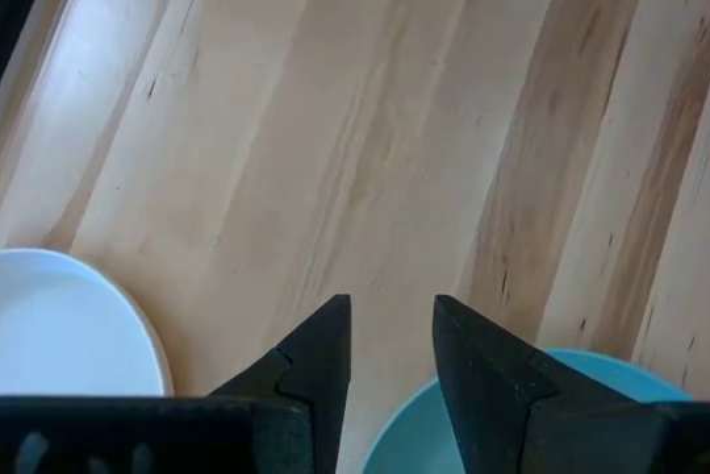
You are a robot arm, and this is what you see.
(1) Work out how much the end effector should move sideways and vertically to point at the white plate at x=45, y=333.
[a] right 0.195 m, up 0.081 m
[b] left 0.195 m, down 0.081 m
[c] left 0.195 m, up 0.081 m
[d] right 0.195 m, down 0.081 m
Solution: b
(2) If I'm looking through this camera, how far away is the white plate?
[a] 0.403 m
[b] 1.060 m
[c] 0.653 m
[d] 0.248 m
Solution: d
